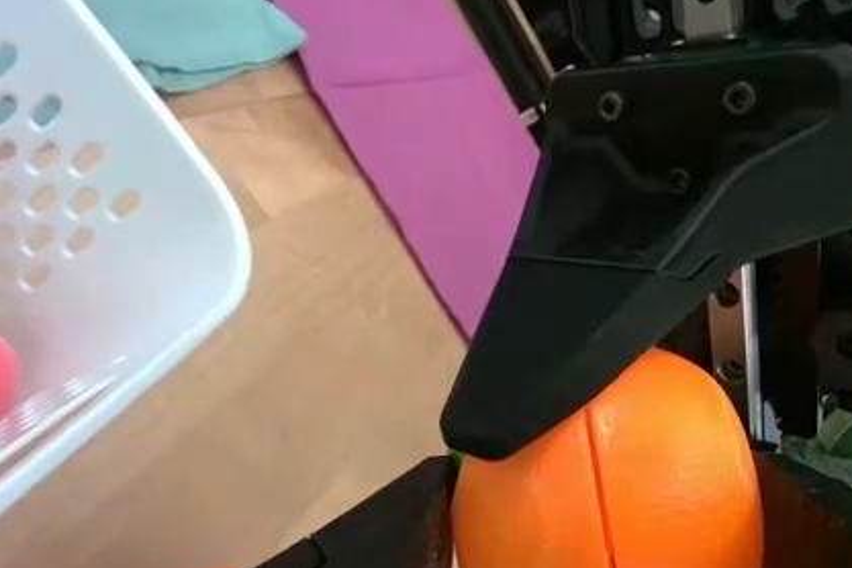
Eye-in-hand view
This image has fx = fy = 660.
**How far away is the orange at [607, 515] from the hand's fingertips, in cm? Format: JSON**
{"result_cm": 2.0}

